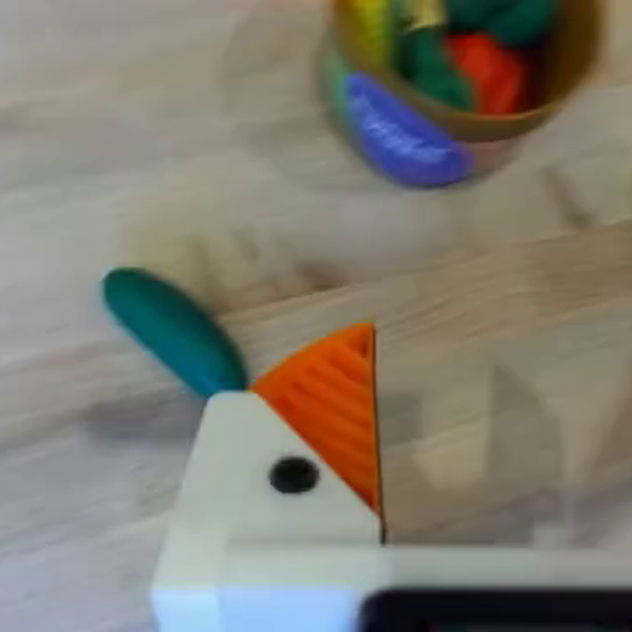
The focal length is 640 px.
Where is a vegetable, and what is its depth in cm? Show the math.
Pixel: (172, 329)
Edges: (152, 356), (199, 306)
Size in pixels = sqrt((199 - 152)**2 + (356 - 306)**2) = 69 px
Real size ~ 3.3 cm
Depth = focal length * real size / size in pixels = 640 * 3.3 / 69 = 30.6 cm
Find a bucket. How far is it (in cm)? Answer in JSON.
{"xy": [457, 79], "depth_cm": 31.4}
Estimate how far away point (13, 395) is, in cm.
31.4
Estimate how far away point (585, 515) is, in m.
0.360
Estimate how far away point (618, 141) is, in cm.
42.2
